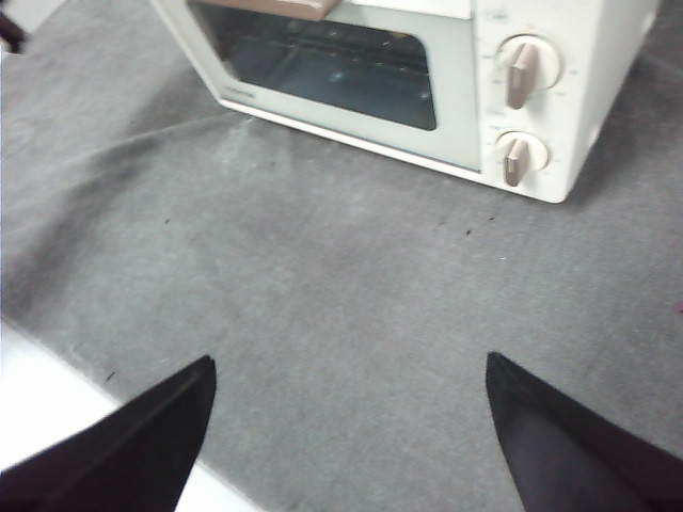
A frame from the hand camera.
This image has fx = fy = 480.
[request] Find how much deeper the surface at column 443, row 146 is than the surface at column 592, row 453 in this image. I need it in millimetres. Leave out the unit.
[reply] 309
[request] Looking at this photo, what's the depth of the surface at column 266, row 105 in millimetres? Leave out the unit.
[reply] 482
[request] Please report the distance between the lens and the surface at column 185, row 445. I need it in millimetres. Leave out the unit.
[reply] 104
[request] How far from the camera would you say the surface at column 427, row 241 is in millimetres? Leave out the unit.
[reply] 405
[request] Give me the depth of the surface at column 69, row 370. I need it in millimetres. Leave out the unit.
[reply] 435
[request] Could you estimate how far the surface at column 187, row 437 is from the camera in millimetres? Leave out the unit.
[reply] 105
[request] Give me the direct distance from the surface at column 592, row 453 to the surface at column 185, row 445. I need it in millimetres. Leave out the unit.
[reply] 80
